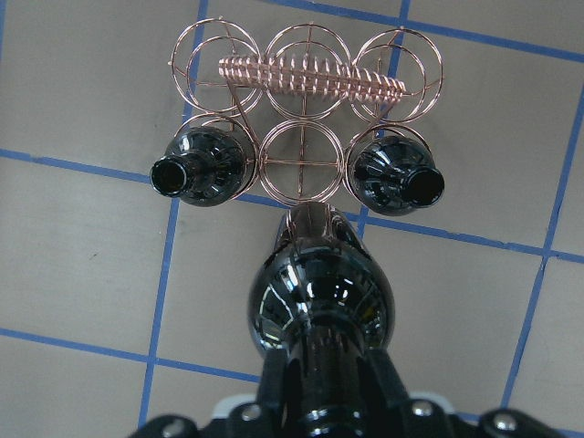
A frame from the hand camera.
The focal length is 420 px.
Depth of the spot at pixel (x=35, y=53) from the viewer? Round it. Tell me briefly. Approximately 51 centimetres.
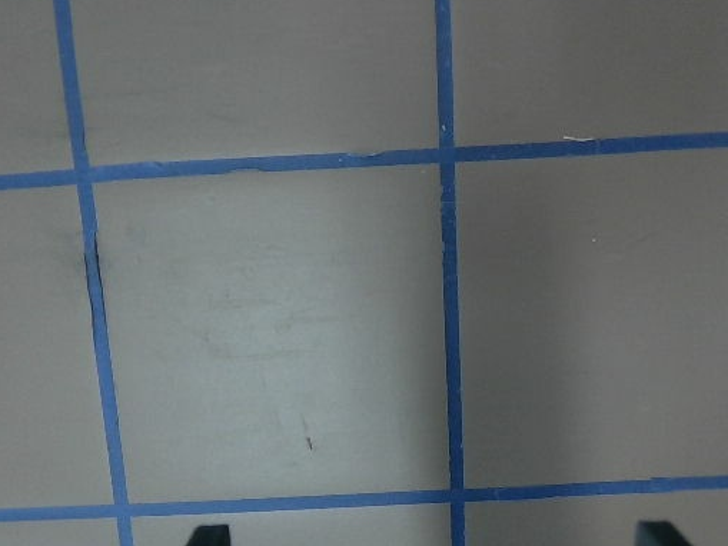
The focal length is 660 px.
Depth of the spot at pixel (x=328, y=43) from the viewer? Round it. Tell me briefly. Approximately 43 centimetres.
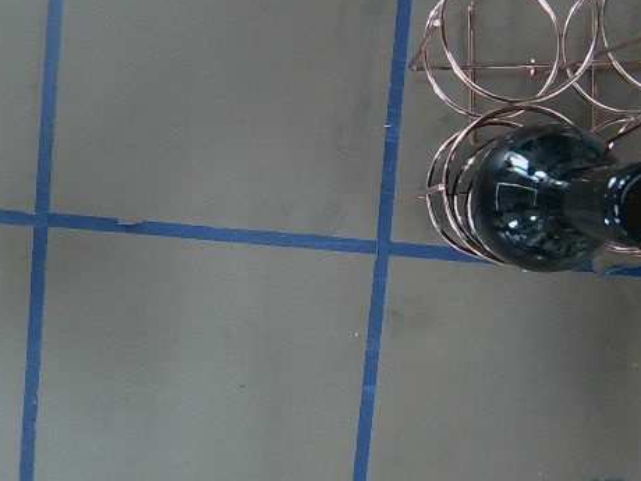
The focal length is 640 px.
Depth of the spot at pixel (x=585, y=392) from the viewer? Round it. Tell me briefly. Approximately 46 centimetres.
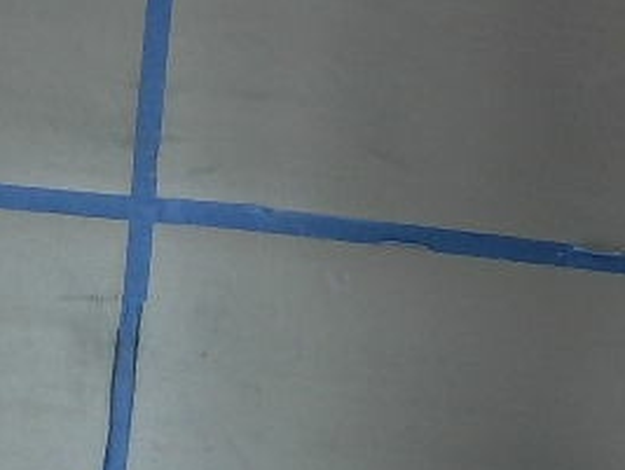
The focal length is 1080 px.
Depth of the spot at pixel (x=546, y=249) from the viewer? Round it. Tell me briefly. Approximately 44 centimetres.
